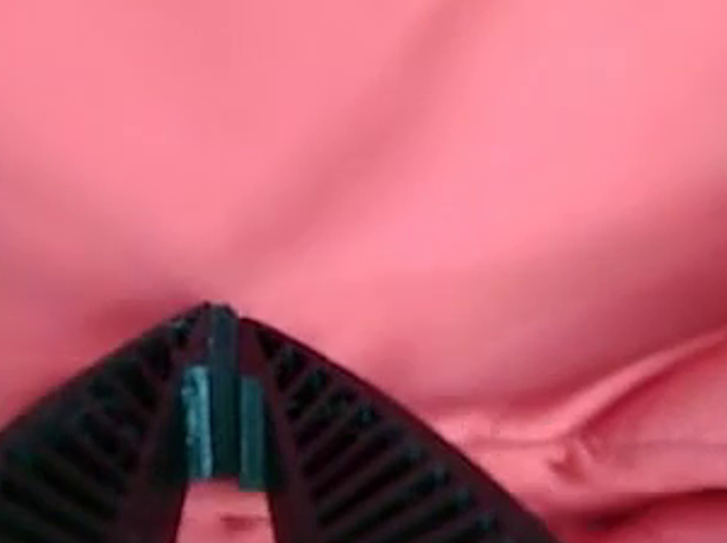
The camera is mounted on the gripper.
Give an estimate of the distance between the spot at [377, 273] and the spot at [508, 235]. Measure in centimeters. About 1.7 centimeters apart.
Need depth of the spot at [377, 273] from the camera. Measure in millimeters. It's about 145 millimeters away.
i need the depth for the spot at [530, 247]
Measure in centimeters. Around 14.4 centimeters.
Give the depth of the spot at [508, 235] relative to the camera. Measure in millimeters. Approximately 143 millimeters.
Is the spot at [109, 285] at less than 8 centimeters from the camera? no
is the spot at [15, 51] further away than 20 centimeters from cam no
